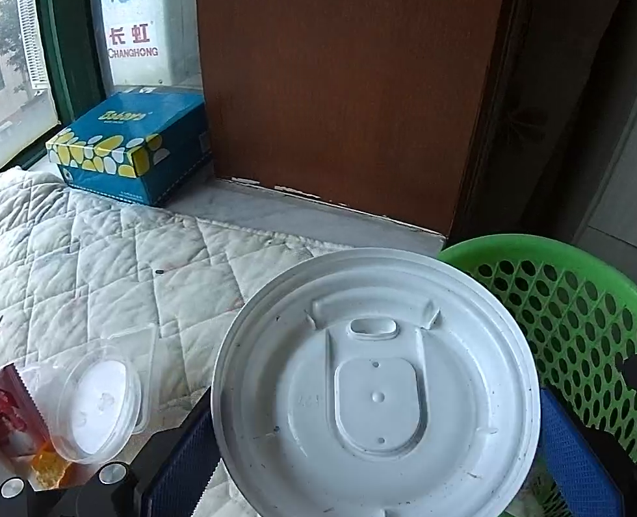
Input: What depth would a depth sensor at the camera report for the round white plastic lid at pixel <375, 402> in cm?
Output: 10.9 cm
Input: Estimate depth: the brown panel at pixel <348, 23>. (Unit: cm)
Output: 30.3 cm
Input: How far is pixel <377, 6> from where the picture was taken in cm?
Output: 28.2 cm
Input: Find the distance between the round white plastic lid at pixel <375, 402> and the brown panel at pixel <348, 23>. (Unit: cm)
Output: 31.3 cm
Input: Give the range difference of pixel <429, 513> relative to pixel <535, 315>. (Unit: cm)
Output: -27.4 cm
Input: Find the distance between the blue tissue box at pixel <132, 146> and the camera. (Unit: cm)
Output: 40.8 cm
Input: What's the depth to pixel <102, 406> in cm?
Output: 25.9 cm
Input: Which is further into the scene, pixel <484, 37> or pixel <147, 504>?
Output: pixel <484, 37>
